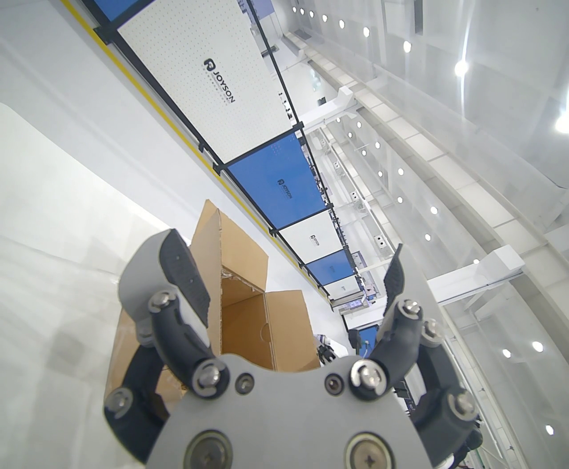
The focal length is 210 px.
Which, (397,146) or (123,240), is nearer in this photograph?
(123,240)

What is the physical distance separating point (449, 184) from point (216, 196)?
577.1cm

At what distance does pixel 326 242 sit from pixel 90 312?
13.141 ft

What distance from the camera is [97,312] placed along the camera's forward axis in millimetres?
349

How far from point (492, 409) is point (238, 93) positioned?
29.567 ft

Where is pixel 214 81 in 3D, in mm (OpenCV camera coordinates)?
(-715, -1421, 1910)

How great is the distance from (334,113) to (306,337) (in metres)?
7.85

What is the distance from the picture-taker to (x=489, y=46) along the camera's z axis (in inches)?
137.86

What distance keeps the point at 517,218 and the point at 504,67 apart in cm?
319.2

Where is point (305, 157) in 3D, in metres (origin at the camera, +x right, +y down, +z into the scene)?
(0.191, -0.983, 2.706)

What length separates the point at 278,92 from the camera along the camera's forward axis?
6.788ft

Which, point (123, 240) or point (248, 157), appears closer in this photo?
point (123, 240)

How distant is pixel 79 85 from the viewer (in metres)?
1.21

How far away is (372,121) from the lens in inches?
275.93

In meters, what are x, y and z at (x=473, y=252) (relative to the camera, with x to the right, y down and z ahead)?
(4.948, 0.486, 5.549)

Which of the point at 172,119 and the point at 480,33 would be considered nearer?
the point at 172,119

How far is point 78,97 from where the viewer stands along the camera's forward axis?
1181 mm

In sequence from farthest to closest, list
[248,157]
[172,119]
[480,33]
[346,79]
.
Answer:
[346,79] > [480,33] > [248,157] > [172,119]

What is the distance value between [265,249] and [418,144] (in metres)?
5.64

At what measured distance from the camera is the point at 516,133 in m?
3.87

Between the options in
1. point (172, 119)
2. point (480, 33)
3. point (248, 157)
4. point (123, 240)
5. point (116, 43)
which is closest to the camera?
point (123, 240)

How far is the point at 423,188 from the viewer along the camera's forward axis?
6.40m

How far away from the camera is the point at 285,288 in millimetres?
3333
